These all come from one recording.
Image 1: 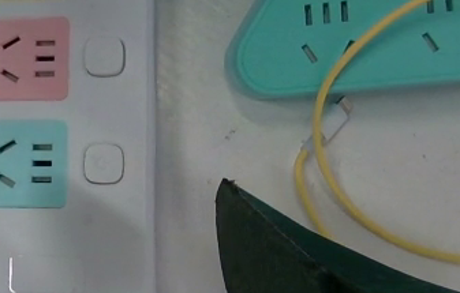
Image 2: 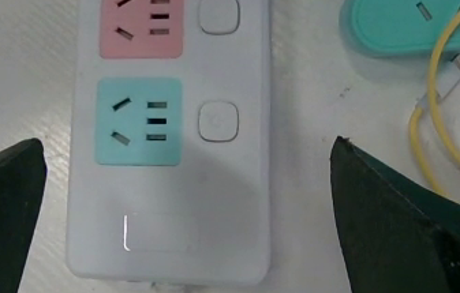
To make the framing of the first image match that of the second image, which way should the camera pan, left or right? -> left
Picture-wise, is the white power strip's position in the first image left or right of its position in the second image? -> left
